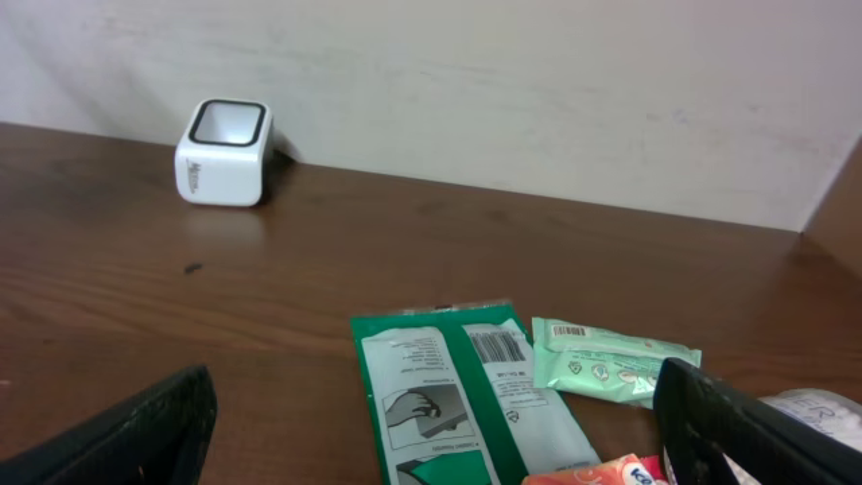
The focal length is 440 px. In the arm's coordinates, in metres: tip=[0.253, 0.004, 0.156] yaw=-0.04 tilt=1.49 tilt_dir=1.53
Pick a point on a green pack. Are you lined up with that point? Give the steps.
Green pack: at (472, 429)
Where the gripper would land if lowered straight down: below the picture
Gap right in the picture: about 0.042 m
Gap up in the picture: about 0.110 m
Picture right, in the arm's axes = (cos(yaw), sin(yaw)) = (cos(-0.04), sin(-0.04)) = (0.999, -0.040)
Picture up, in the arm's axes = (-sin(yaw), cos(yaw)) = (0.040, 0.999)
Move = gap right * picture right + gap up * picture up = 0.042 * (0.999, -0.040) + 0.110 * (0.040, 0.999) = (0.046, 0.108) m
Target = tip + move = (0.253, 0.004) + (0.046, 0.108) = (0.299, 0.112) m
Distance to move = sqrt(0.046^2 + 0.108^2) = 0.117 m
Lined up (within 0.02 m)? 0.117 >= 0.02, so no
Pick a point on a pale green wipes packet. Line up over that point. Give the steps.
Pale green wipes packet: at (597, 363)
Where the gripper would land if lowered straight down: below the picture
Gap right in the picture: about 0.136 m
Gap up in the picture: about 0.167 m
Picture right, in the arm's axes = (cos(yaw), sin(yaw)) = (cos(-0.04), sin(-0.04)) = (0.999, -0.040)
Picture up, in the arm's axes = (-sin(yaw), cos(yaw)) = (0.040, 0.999)
Move = gap right * picture right + gap up * picture up = 0.136 * (0.999, -0.040) + 0.167 * (0.040, 0.999) = (0.143, 0.161) m
Target = tip + move = (0.253, 0.004) + (0.143, 0.161) = (0.396, 0.165) m
Distance to move = sqrt(0.143^2 + 0.161^2) = 0.215 m
Lined up already (within 0.02 m)? 0.215 >= 0.02, so no
